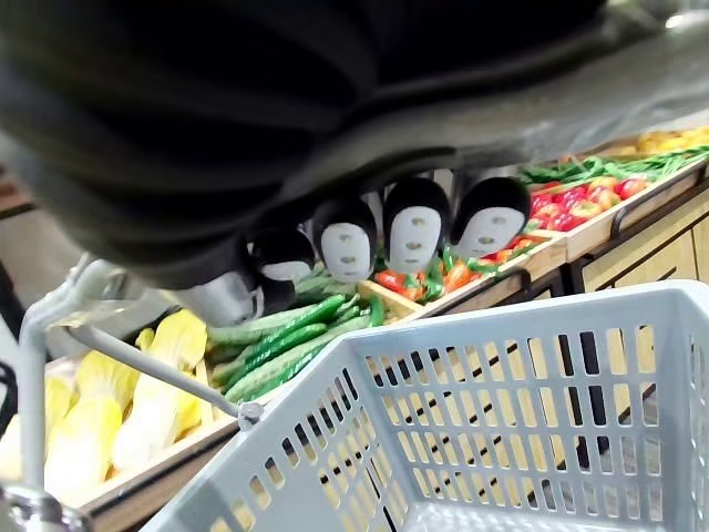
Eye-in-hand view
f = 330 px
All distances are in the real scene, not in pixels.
The Euclidean distance from the point at [270, 490] to the point at [475, 124] measures 25.6 centimeters.
Along the camera's viewing axis, the point at [448, 185] is 8.6 centimeters out.
The distance of the point at [31, 144] from the point at [466, 293] is about 60.6 centimeters.
The distance between the camera and the point at [466, 293] comes out to 59.3 centimeters.
Along the viewing axis, the point at [270, 490] lies beyond the point at [475, 124] by 16.7 centimeters.
By my estimate, the point at [559, 466] is 28.2 centimeters from the camera.
Looking at the point at [31, 144] and the point at [696, 389], the one further back is the point at [696, 389].
The real-world distance between the point at [696, 389] and the point at [448, 185] is approximately 21.9 centimeters.
